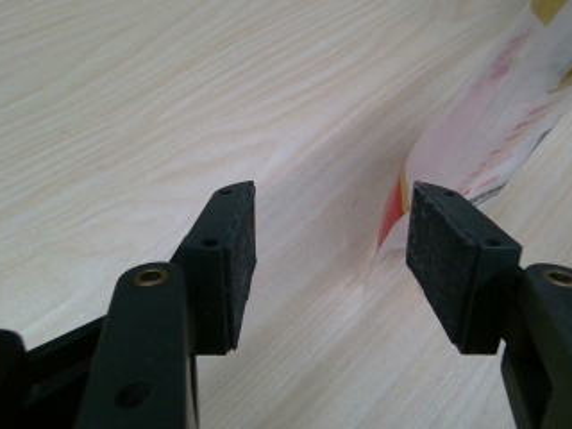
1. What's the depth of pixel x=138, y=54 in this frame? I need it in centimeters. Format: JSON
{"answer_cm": 25.0}
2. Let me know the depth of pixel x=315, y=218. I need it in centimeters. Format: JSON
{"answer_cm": 20.2}
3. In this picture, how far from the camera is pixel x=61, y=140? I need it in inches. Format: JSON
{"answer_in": 8.3}
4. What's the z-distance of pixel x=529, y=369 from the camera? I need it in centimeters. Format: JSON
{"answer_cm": 7.0}
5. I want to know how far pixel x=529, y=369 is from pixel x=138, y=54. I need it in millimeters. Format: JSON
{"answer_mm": 263}
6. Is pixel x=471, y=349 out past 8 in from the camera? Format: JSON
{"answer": false}
